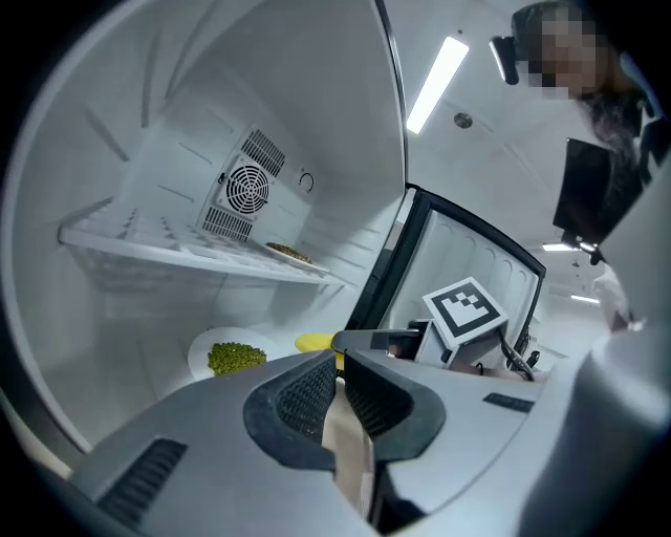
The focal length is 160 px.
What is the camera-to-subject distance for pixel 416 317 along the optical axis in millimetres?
295

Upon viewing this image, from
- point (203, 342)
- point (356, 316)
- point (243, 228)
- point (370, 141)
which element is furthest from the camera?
point (356, 316)

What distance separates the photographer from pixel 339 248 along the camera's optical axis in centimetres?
34.7

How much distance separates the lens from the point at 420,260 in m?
0.298

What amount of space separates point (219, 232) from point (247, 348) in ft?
0.646

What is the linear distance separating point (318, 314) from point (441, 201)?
0.365 meters

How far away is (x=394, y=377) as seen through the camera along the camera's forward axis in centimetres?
6.6

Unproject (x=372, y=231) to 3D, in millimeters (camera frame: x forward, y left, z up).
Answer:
(325, -76, 81)

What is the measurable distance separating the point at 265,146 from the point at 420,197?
31.5cm

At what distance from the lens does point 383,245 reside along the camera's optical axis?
316 mm

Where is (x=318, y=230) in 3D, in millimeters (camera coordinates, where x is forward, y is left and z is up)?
(371, 44, 94)

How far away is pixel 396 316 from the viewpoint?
0.301 m

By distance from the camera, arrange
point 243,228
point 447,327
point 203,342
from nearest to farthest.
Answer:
point 447,327 < point 203,342 < point 243,228

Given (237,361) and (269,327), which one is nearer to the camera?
(237,361)

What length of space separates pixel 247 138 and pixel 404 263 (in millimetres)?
354

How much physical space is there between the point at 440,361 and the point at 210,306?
35.4cm

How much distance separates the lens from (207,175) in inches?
6.72

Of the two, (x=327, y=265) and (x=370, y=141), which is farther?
(x=327, y=265)

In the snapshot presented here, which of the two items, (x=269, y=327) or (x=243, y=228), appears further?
(x=269, y=327)

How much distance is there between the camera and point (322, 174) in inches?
13.95

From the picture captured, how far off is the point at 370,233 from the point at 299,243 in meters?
0.176

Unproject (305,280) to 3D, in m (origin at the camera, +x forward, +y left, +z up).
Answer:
(0.198, 0.039, -0.014)

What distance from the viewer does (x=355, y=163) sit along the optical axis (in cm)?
27.4
